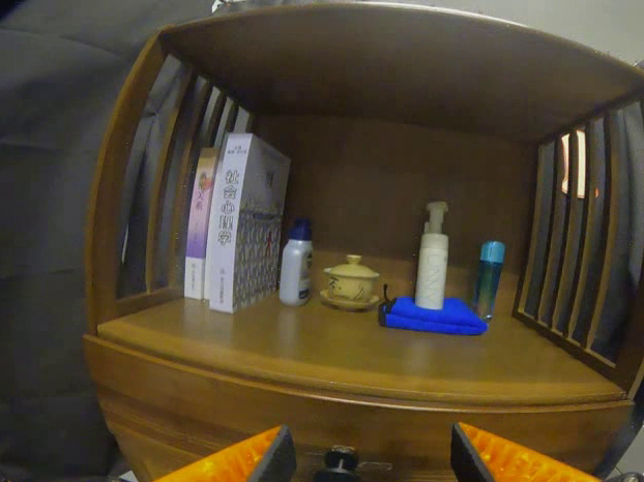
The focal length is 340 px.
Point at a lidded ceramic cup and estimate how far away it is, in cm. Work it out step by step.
Location: (352, 282)
Edges: (326, 280), (378, 284)
Span in pixels = sqrt((378 - 326)^2 + (284 - 280)^2) = 52 px
Physical span: about 7.3 cm
Distance = focal length * physical span / span in pixels = 340 * 7.3 / 52 = 47.7 cm
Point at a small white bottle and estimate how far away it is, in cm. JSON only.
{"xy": [294, 263], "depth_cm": 45.0}
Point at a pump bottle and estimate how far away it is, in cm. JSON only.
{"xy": [432, 258], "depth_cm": 49.4}
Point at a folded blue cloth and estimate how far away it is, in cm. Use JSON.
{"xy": [432, 317], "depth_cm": 42.4}
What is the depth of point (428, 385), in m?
0.264
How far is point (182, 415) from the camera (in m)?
0.247
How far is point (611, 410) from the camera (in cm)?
23.3
